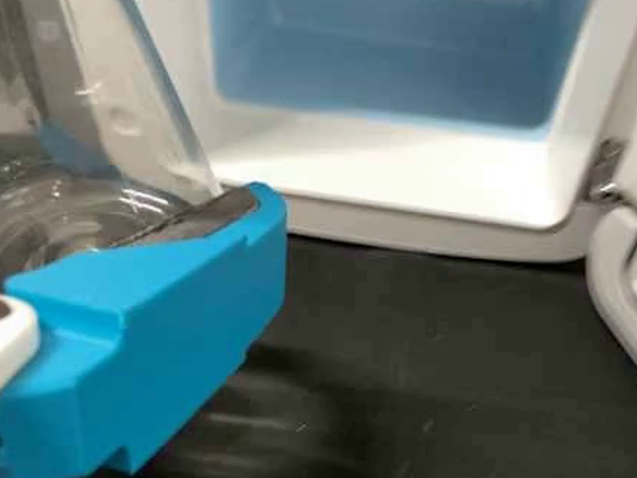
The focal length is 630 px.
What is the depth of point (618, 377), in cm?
29.0
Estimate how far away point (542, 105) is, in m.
0.41
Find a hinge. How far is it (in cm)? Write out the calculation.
Location: (602, 189)
Endpoints: (600, 201), (607, 139)
Span in pixels = √((607 − 600)² + (201 − 139)²) = 62 px
True span ≈ 2.8 cm
Distance from the camera = focal length × true span ÷ span in pixels = 630 × 2.8 ÷ 62 = 28.5 cm
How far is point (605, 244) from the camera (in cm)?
30.0
